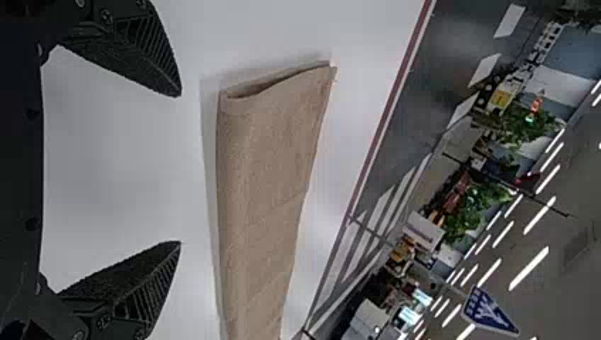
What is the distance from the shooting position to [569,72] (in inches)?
359.03

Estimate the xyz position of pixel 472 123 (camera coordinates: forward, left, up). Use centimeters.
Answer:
(803.2, -452.8, 117.9)

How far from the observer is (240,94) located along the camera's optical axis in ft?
0.947

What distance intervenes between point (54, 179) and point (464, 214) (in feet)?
35.802

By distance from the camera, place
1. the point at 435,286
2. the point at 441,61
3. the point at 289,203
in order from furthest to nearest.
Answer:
the point at 435,286
the point at 441,61
the point at 289,203

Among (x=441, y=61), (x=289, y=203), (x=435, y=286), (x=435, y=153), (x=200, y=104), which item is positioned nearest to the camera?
(x=200, y=104)

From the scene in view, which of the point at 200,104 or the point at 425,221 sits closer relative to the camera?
the point at 200,104

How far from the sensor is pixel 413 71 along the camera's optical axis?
304.9 centimetres

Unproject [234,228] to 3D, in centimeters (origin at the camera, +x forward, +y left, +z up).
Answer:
(37.6, 8.1, -7.4)

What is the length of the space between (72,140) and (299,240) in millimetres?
464

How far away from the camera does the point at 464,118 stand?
736.3 centimetres

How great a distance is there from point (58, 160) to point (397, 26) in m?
0.460

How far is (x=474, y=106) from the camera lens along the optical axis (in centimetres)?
753.0

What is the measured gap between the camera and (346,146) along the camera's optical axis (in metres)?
0.552

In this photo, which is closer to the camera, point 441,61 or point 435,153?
point 441,61

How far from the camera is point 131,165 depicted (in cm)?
23.8

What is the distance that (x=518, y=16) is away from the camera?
606.4 cm

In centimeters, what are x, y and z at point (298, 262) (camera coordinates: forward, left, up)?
(66.9, 0.5, -20.6)

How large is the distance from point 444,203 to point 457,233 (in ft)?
3.564

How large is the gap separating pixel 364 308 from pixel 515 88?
662.2cm

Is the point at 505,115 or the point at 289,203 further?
the point at 505,115

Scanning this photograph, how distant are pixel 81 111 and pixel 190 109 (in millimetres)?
79

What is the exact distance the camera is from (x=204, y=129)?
277 mm
